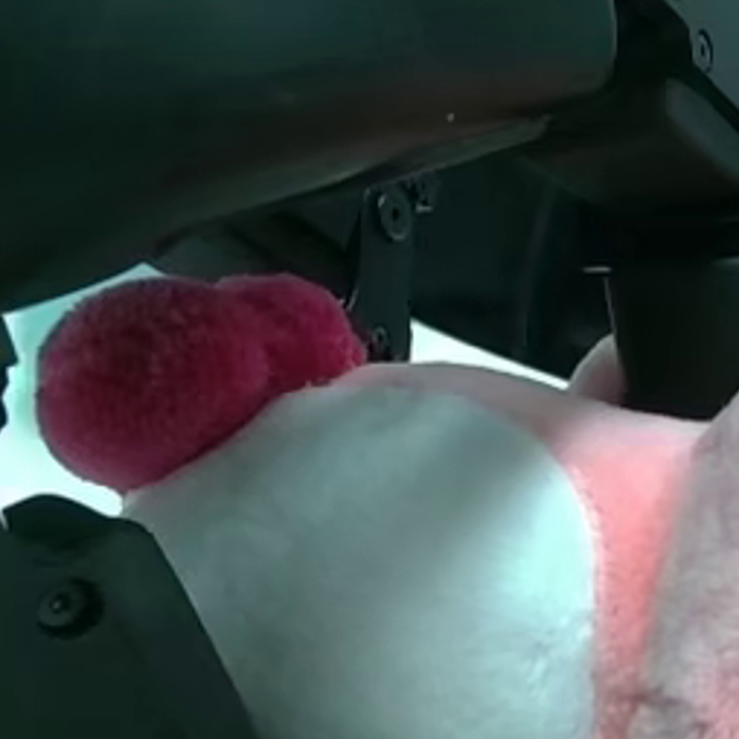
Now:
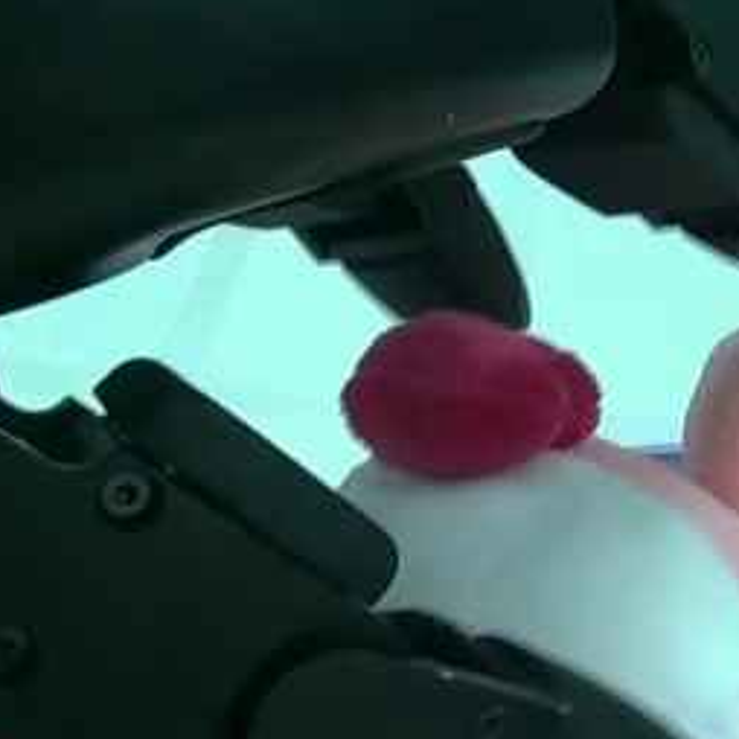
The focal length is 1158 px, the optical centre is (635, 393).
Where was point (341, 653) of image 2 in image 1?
on the gripper
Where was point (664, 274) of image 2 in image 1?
out of view
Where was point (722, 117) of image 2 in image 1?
on the gripper
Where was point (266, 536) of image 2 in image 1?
on the gripper
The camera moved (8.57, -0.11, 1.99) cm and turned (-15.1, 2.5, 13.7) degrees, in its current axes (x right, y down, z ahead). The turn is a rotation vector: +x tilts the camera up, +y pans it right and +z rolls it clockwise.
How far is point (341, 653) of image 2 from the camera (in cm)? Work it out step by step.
Match in image 1: it moves with the camera, so can't triangulate
Depth ~ 9.0 cm
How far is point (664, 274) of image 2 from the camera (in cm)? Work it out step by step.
Match in image 1: out of view, so can't triangulate
Depth ~ 39.1 cm
